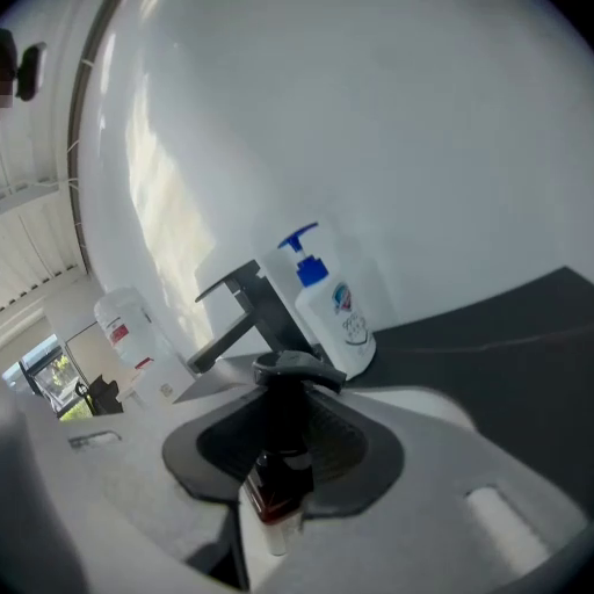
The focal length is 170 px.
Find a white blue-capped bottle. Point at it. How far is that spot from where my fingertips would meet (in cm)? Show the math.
Where the fingertips would meet: pixel (273, 378), depth ~ 10.7 cm
White blue-capped bottle: pixel (325, 302), depth ~ 17.2 cm
Ahead = object depth - fingertip depth = 17.2 - 10.7 = 6.5 cm
Right of the fingertips ~ 4.8 cm
Down from the fingertips ~ -4.7 cm
Total distance = sqrt(ahead**2 + right**2 + down**2) = sqrt(6.5**2 + 4.8**2 + (-4.7)**2) = 9.3 cm
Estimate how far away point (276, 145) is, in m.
0.20
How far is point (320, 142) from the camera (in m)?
0.17
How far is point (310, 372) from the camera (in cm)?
10.0
